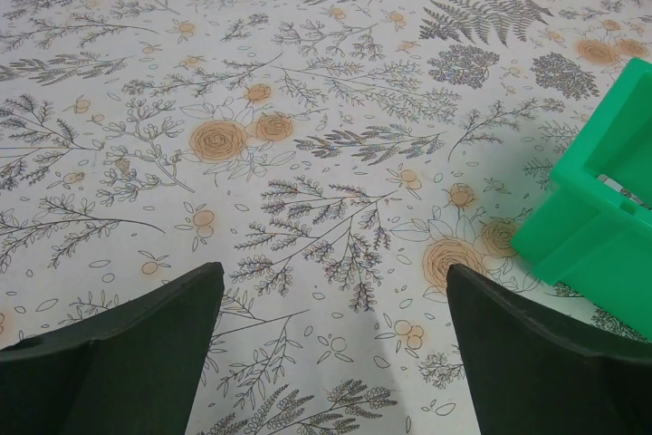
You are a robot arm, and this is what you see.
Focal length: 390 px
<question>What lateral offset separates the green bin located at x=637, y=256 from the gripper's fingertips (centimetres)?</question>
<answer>14 to the right</answer>
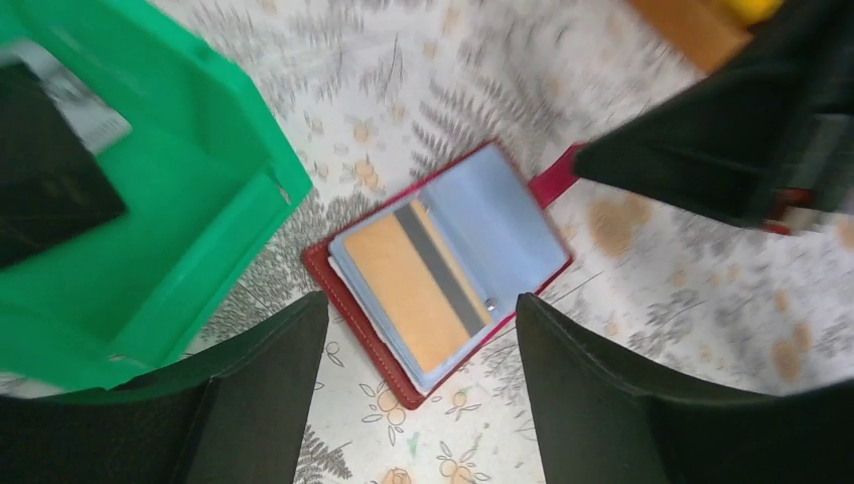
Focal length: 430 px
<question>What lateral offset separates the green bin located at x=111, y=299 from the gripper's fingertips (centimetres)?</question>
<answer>14 to the left</answer>
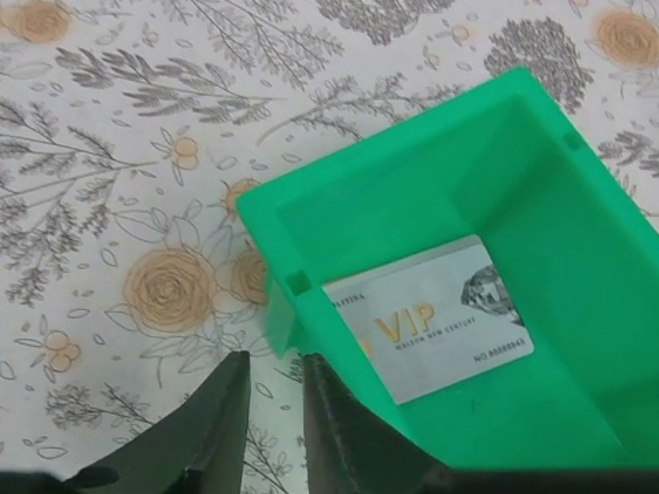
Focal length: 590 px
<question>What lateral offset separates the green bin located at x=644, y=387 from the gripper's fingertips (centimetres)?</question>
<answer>14 to the right</answer>
